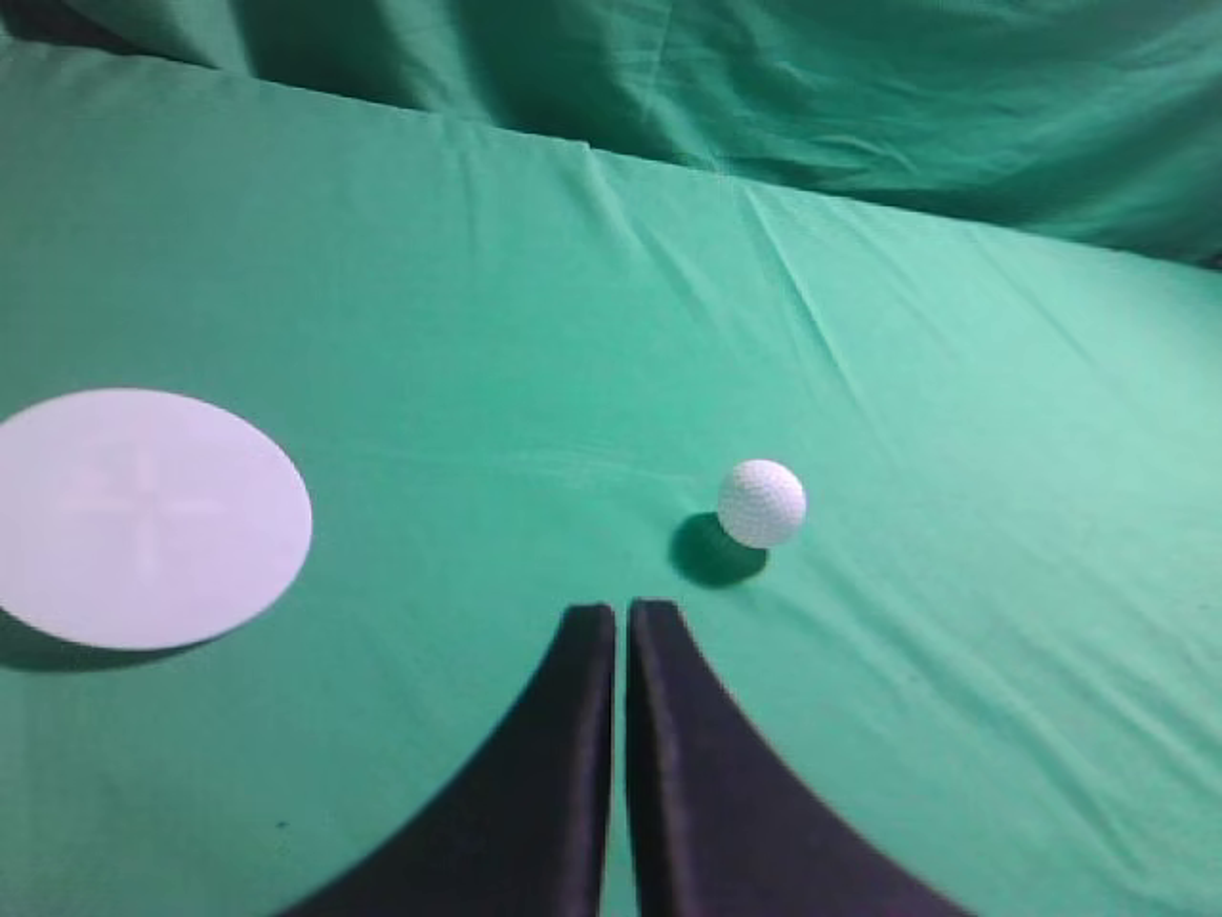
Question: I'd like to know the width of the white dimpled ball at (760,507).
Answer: 3.8 cm

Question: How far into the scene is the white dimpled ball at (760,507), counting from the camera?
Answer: 40.6 cm

